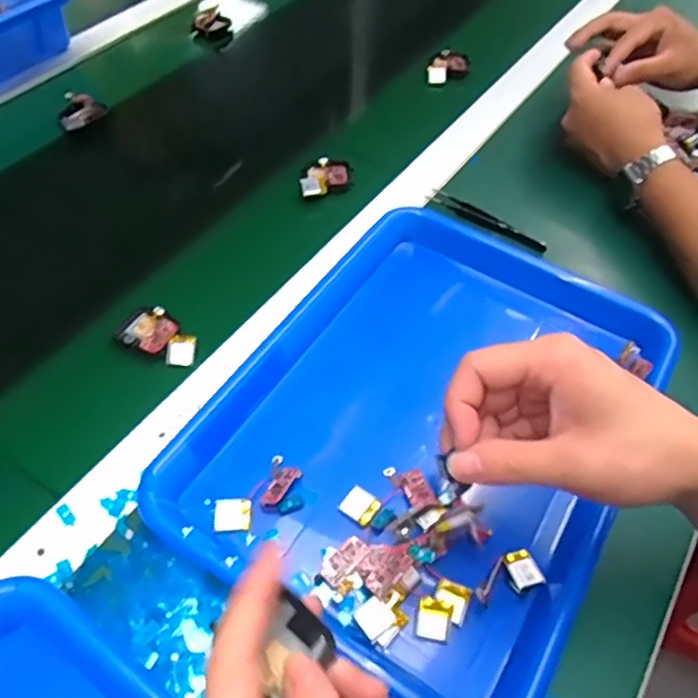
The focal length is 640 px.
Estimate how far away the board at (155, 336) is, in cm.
47.8
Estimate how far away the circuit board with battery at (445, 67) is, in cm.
73.0
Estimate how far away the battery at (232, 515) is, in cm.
39.0
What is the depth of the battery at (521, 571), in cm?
37.9
